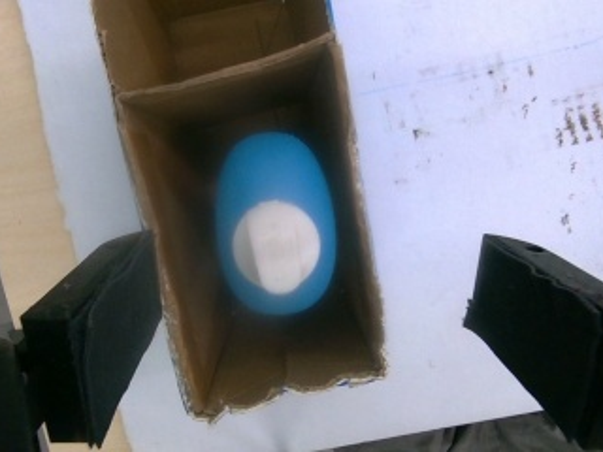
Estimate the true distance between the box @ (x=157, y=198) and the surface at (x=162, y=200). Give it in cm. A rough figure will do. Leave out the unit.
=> 1
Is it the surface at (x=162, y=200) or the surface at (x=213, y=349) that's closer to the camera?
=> surface at (x=162, y=200)
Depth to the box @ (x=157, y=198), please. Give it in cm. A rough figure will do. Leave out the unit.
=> 19
